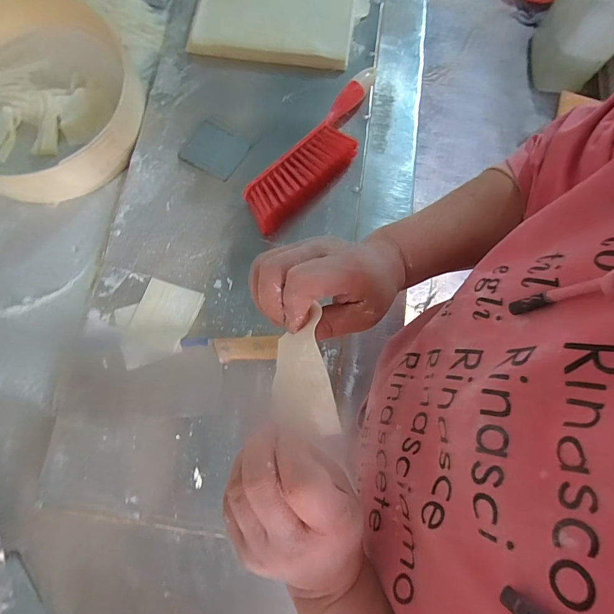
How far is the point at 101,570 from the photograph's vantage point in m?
0.43

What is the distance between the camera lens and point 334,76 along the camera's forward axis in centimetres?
59.1

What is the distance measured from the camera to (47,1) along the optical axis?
503 mm

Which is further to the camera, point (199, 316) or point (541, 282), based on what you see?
point (199, 316)

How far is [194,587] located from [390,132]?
0.70 metres

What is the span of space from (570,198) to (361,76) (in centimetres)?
47.7

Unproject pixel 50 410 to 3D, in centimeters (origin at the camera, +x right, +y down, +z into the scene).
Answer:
(-33.2, 13.4, 46.6)

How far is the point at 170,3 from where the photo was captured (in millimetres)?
638

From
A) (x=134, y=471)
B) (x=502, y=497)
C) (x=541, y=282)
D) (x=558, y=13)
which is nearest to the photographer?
(x=502, y=497)

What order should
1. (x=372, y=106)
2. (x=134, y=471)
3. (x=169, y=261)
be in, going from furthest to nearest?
(x=372, y=106) → (x=169, y=261) → (x=134, y=471)

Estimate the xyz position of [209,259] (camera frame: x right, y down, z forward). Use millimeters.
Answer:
(-138, -66, 508)

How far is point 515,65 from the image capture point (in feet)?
6.08

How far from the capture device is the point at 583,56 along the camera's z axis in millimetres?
1621

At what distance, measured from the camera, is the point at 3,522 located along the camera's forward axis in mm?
430

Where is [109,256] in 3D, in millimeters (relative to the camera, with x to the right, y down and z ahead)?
(-277, -70, 505)

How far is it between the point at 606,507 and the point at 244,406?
0.39 meters

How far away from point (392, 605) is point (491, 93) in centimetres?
214.7

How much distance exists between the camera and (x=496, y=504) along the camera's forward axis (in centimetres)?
16.2

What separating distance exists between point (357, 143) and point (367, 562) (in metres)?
0.50

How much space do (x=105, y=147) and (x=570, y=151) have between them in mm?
546

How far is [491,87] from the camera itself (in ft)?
5.84

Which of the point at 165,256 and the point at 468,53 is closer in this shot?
the point at 165,256

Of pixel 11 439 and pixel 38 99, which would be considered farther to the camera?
pixel 38 99
